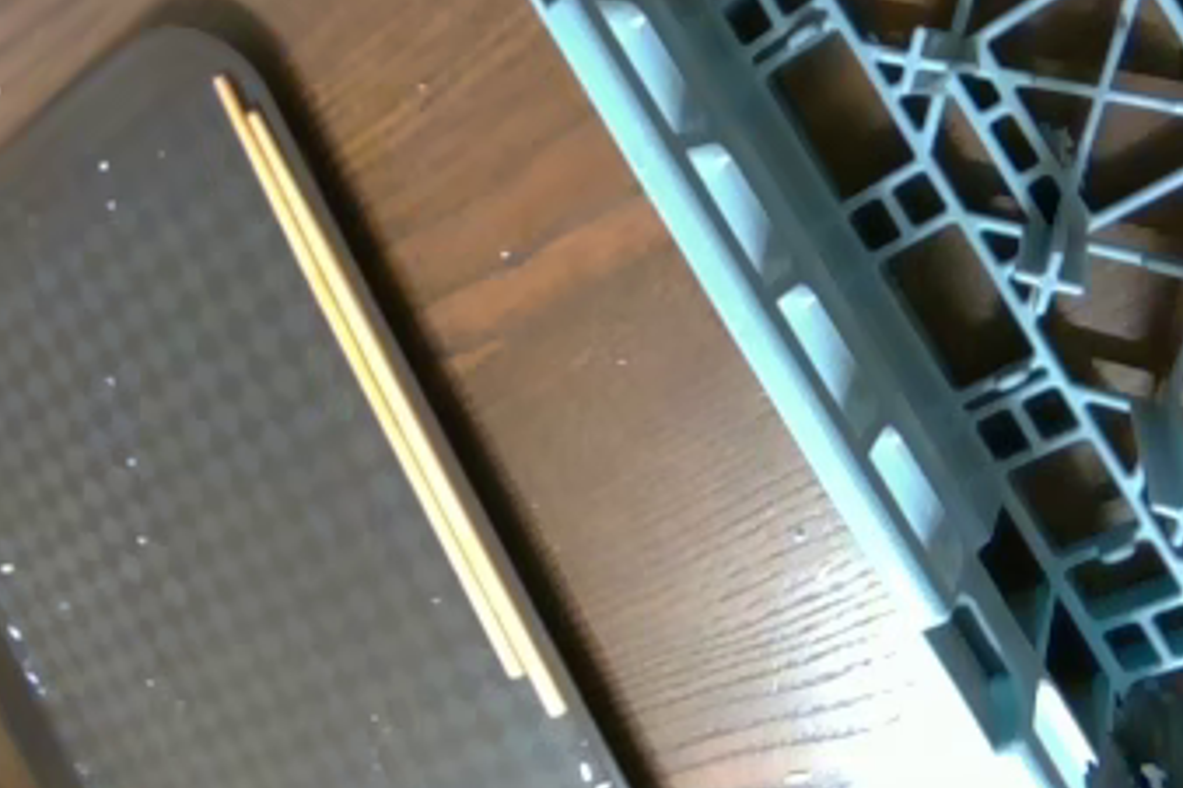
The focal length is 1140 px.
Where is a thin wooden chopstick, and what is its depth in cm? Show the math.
Pixel: (316, 260)
Edge pixels: (230, 82), (550, 717)
Apparent size = √((550 - 230)² + (717 - 82)²) = 711 px
Real size ≈ 25.5 cm
Depth = focal length × real size / apparent size = 1140 × 25.5 / 711 = 40.9 cm
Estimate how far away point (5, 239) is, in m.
0.476
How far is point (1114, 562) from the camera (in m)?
0.305
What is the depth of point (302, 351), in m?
0.421
